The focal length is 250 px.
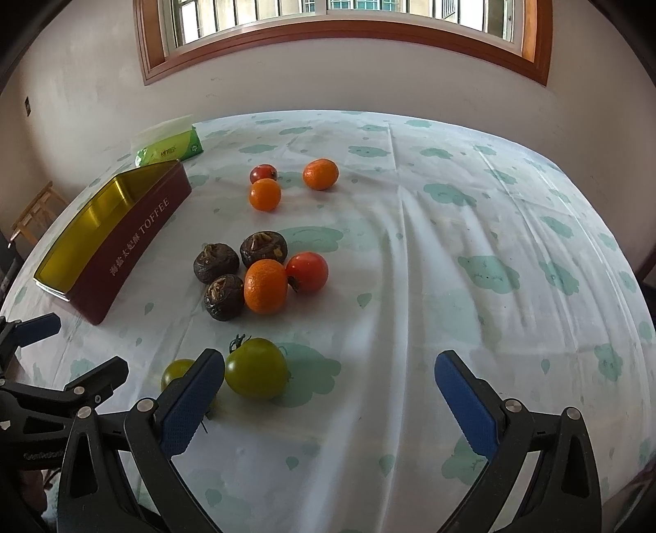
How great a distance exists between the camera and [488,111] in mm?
568

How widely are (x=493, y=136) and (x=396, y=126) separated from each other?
27.8 centimetres

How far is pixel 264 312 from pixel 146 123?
1263 millimetres

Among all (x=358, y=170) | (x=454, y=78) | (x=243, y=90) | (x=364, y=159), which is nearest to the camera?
(x=358, y=170)

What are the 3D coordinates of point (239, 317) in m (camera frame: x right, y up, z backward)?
(-0.067, -0.030, -0.180)

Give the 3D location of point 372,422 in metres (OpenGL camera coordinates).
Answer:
(0.026, -0.086, -0.132)

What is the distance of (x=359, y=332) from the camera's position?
170 mm

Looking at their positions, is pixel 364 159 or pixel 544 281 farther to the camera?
pixel 364 159

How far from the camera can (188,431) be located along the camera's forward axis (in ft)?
0.224

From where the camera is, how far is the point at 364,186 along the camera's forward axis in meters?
0.286

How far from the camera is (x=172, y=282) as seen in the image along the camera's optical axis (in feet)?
0.669

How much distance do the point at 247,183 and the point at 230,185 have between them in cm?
2.5

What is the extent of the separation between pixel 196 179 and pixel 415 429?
0.406m

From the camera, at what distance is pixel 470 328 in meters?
0.167

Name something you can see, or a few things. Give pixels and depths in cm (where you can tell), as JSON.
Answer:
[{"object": "orange mandarin", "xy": [265, 287], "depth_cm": 15.8}, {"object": "red tomato", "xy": [308, 271], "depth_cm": 17.6}, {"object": "green tissue pack", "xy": [172, 149], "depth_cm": 36.0}, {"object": "wood-framed window", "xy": [349, 32]}, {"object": "dark red toffee tin", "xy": [135, 242], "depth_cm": 21.6}]

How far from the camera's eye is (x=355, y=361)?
0.157 m

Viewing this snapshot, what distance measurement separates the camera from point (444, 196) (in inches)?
10.77

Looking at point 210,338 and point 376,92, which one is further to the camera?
point 376,92
